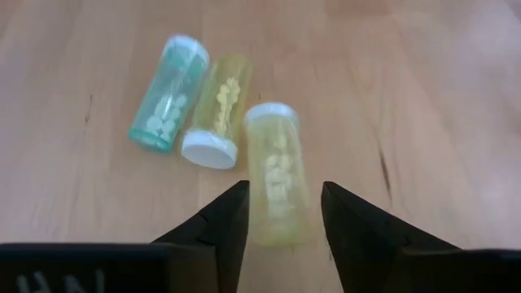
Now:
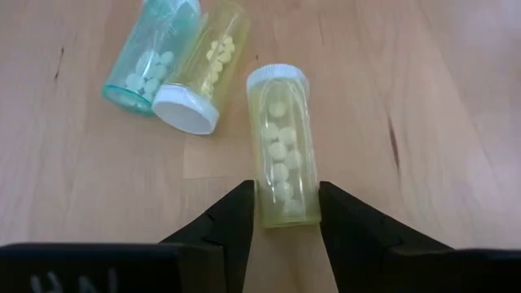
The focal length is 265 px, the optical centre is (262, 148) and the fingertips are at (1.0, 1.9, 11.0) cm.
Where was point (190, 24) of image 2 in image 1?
[201, 71]
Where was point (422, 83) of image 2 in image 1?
[409, 115]
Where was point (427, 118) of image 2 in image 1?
[414, 146]
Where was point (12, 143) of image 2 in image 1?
[50, 182]
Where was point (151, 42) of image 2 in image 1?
[169, 90]
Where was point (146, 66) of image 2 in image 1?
[164, 110]
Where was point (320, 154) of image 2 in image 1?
[317, 182]
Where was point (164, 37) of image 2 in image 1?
[180, 84]
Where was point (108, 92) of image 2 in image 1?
[133, 135]
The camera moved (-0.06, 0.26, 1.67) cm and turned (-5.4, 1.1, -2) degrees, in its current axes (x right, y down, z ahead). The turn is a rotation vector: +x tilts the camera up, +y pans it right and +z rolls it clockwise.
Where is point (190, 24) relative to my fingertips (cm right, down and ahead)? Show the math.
Match in image 1: (201, 71)
Lens distortion: small, but there's too little parallax to triangulate reliably
Depth by eye ~ 13.1 cm
Right of the camera = (x - centre x) * depth / focal length = (190 - 262) * 13.1 / 265 = -3.6 cm
Down from the camera = (y - centre y) * depth / focal length = (24 - 148) * 13.1 / 265 = -6.1 cm
Offset = (right, down, depth) - fingertips = (-3.6, -6.1, 13.1) - (1.0, 1.9, 11.0) = (-4.6, -8.0, 2.1) cm
Would closing now pinch that exact spot? no
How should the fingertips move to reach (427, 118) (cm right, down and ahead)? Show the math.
Match in image 1: (414, 146)
Lens distortion: small
Without the rotation = (414, 146) rotated by (5.4, -1.1, 2) degrees = (408, 126)
Disparity in x = 408 - 427 = -19 px
Pixels from centre = 408 - 262 = 146 px
Depth = (focal length * move right - pixels from centre * move ahead) / disparity = (265 * (-0.06) - 146 * 1.67) / (-19) = (-15.9 - 243.82) / (-19) = -259.72 / (-19) = 13.7 cm
Right of the camera = (x - centre x) * depth / focal length = (427 - 262) * 13.7 / 265 = 8.5 cm
Down from the camera = (y - centre y) * depth / focal length = (118 - 148) * 13.7 / 265 = -1.6 cm
Offset = (right, down, depth) - fingertips = (8.5, -1.6, 13.7) - (1.0, 1.9, 11.0) = (7.5, -3.5, 2.7) cm
Would closing now pinch that exact spot? no
